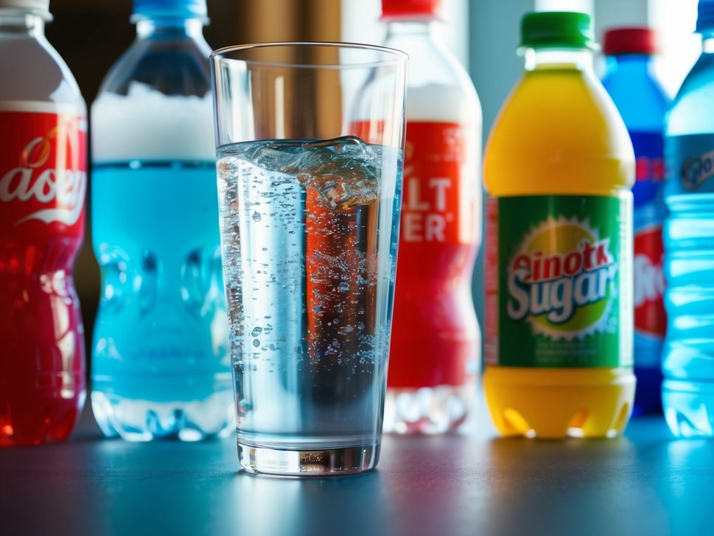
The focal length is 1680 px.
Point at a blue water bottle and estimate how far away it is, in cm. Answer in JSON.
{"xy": [159, 230], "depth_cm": 76.6}
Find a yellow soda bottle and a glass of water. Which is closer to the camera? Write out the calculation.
Yellow soda bottle: pixel (558, 245), depth ≈ 74.2 cm
Glass of water: pixel (307, 247), depth ≈ 62.2 cm
Compare the depths: 62.2 < 74.2
Answer: glass of water
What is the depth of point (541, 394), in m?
0.75
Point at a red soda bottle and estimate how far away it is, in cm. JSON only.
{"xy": [435, 228], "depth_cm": 79.8}
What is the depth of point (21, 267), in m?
0.75
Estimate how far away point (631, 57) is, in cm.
88.7
